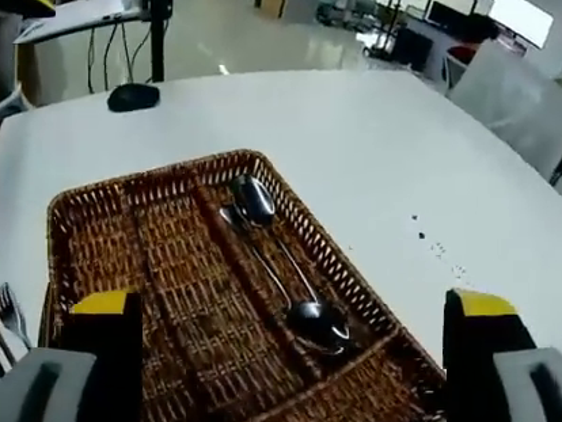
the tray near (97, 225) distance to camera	27.4 centimetres
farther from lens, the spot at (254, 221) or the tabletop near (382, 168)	The tabletop near (382, 168)
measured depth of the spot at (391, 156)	47.8 centimetres
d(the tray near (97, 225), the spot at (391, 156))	46.5 centimetres
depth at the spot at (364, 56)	354.5 centimetres
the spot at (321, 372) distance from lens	21.5 centimetres
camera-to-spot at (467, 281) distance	31.7 centimetres
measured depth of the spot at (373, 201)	38.9 centimetres
